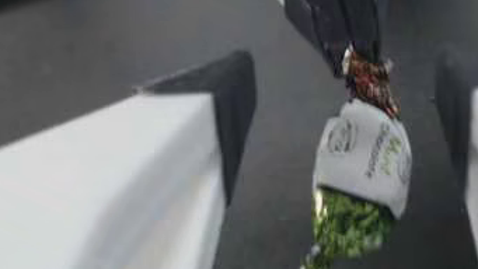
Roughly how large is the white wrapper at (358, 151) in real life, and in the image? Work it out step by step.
Physical span ~ 1.9 cm
Edges: (321, 137), (410, 171)
Apparent span = sqrt((410 - 321)**2 + (171 - 137)**2) = 95 px
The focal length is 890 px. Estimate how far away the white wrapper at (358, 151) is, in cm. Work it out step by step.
Distance = focal length * physical span / apparent span = 890 * 1.9 / 95 = 17.8 cm
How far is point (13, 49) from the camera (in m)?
0.593
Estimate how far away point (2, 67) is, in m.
0.583
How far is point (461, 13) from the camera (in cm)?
50.1
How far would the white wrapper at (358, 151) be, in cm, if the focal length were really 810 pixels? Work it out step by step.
Distance = focal length * physical span / apparent span = 810 * 1.9 / 95 = 16.2 cm
